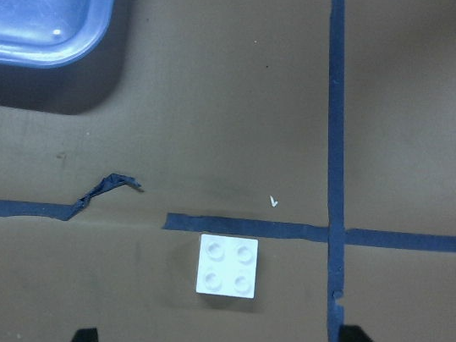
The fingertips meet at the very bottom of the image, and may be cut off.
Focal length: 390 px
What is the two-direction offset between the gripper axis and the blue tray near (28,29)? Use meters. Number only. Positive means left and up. 0.116, 0.157
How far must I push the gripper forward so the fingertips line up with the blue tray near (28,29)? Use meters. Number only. 0.109
